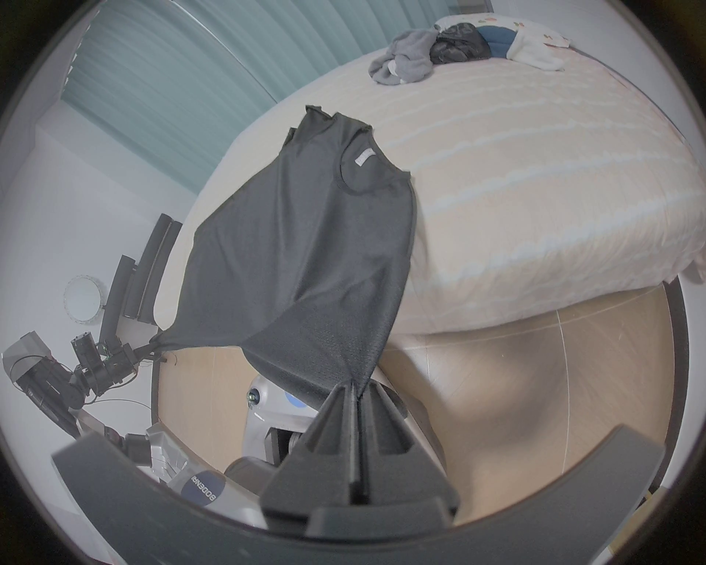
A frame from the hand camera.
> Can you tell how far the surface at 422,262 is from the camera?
about 7.1 inches
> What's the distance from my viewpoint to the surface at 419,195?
about 7.7 inches
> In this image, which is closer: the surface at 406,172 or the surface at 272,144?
the surface at 406,172
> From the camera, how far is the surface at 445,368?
about 18.6 inches
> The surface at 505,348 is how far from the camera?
about 16.4 inches
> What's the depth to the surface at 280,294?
about 8.8 inches
